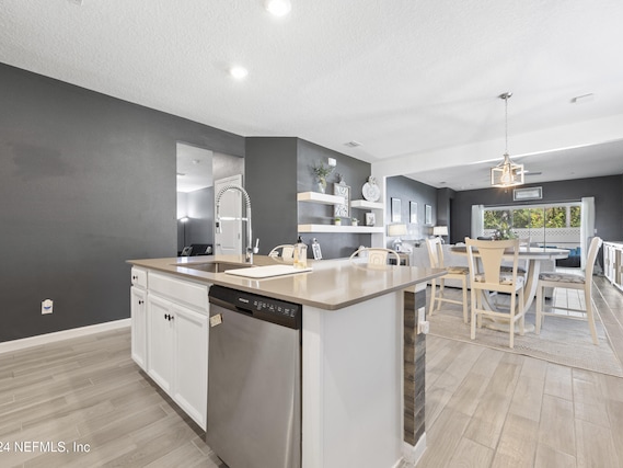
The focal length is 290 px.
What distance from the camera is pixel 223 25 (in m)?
2.27

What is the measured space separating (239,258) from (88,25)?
6.92 ft

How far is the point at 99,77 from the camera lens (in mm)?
3015

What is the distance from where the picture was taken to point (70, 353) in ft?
8.88

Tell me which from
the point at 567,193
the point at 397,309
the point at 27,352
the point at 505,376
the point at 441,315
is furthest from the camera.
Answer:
the point at 567,193

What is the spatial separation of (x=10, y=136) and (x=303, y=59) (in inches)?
112

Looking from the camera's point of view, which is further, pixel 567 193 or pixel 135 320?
pixel 567 193

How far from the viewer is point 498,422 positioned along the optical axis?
65.0 inches

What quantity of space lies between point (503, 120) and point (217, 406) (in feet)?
15.5

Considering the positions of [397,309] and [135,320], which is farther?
[135,320]

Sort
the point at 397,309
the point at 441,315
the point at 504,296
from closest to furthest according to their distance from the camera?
the point at 397,309 → the point at 441,315 → the point at 504,296

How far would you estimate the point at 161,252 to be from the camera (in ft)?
12.6

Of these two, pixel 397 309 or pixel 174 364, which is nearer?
pixel 397 309

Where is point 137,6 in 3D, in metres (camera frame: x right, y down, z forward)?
(-1.21, -1.60, 2.08)

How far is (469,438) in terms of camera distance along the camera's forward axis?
5.03 ft

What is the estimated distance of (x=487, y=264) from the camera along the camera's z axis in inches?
113

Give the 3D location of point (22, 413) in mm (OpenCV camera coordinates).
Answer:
(-1755, 1092, 1837)

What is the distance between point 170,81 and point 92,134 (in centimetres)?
108

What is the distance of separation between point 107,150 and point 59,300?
1.68 meters

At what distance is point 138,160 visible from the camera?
11.9 feet

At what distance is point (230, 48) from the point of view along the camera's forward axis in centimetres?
254

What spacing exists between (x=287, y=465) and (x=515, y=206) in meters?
10.9

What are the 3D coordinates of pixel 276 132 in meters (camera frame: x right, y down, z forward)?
(-0.54, -1.60, 4.61)
